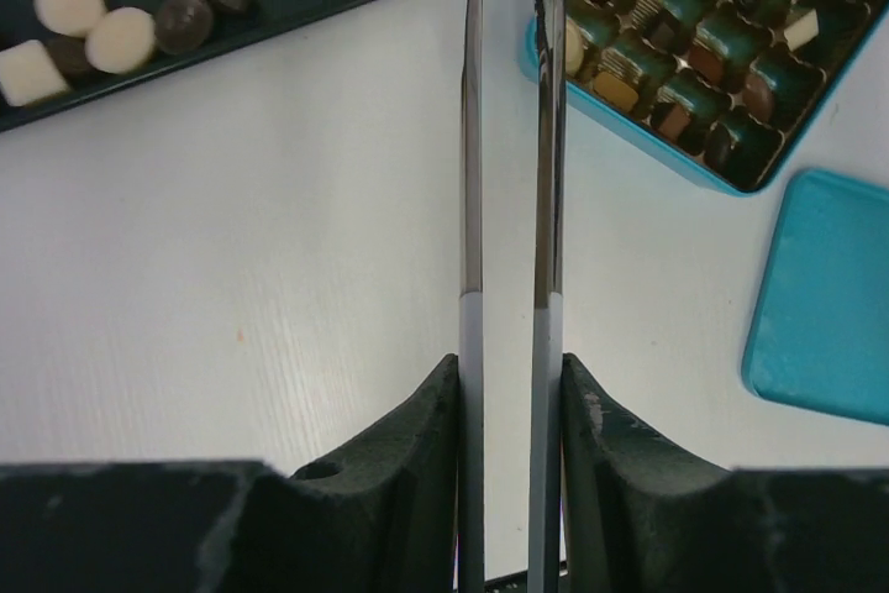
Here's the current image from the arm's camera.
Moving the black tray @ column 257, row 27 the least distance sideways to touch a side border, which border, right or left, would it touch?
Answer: left
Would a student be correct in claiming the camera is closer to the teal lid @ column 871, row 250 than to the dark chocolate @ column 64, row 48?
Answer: no
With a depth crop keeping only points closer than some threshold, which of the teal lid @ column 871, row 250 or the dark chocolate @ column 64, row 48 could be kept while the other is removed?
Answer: the dark chocolate
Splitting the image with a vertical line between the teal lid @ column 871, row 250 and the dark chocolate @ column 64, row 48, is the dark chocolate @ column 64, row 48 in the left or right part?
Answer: left
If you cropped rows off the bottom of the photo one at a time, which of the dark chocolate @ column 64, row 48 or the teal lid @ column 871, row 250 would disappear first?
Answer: the teal lid
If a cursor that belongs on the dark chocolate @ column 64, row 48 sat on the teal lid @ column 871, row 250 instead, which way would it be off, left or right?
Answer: right
